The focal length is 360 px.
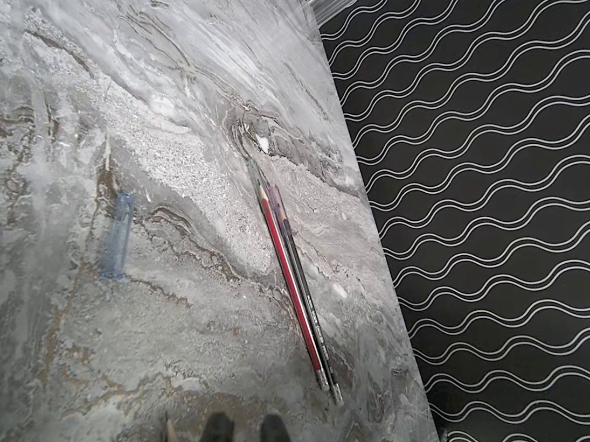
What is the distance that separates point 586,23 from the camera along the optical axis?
530 mm

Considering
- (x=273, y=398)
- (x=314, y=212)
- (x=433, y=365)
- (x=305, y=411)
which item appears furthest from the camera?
(x=433, y=365)

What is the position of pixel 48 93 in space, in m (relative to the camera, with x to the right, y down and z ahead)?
(-0.130, -0.063, 0.177)

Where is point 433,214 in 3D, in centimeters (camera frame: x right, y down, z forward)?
(21.5, -1.0, 61.1)

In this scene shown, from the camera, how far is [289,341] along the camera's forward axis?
0.300 m

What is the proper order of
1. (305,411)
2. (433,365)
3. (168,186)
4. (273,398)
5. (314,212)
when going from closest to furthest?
(168,186), (273,398), (305,411), (314,212), (433,365)

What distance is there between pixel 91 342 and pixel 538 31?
655mm

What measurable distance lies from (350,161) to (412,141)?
122mm

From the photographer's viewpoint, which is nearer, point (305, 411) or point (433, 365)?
point (305, 411)

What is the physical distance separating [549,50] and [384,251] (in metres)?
0.342

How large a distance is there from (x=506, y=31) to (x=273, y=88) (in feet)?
1.245

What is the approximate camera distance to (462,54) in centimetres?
60.5

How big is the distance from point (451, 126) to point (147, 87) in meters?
0.500

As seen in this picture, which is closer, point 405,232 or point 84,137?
point 84,137

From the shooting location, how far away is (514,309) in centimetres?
54.9

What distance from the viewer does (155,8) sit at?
27.8 centimetres

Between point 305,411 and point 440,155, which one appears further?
point 440,155

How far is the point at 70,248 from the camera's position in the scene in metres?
0.164

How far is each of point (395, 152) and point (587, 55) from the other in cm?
25.5

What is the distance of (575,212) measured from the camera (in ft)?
1.712

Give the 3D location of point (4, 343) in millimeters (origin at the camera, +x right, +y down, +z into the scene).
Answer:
(-116, 46, 129)

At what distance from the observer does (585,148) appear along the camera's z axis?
52.1 cm

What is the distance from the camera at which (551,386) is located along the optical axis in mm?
524
